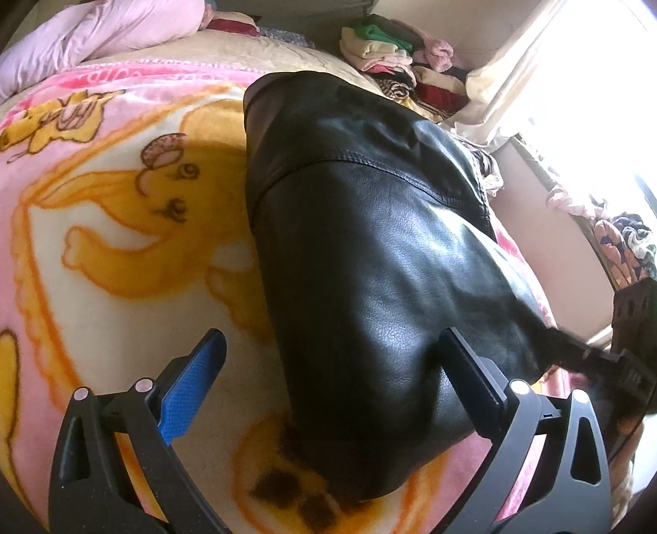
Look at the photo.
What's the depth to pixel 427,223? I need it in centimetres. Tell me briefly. Pixel 427,223 is at a depth of 13.5 cm.
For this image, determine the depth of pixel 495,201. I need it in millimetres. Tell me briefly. From the lens, pixel 495,201 is about 1421 mm away.
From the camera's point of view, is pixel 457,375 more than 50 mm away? yep
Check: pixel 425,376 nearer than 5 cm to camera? nope
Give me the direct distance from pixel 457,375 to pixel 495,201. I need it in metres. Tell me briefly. The distance separating pixel 457,375 and pixel 495,201 is roughly 1.763 m.
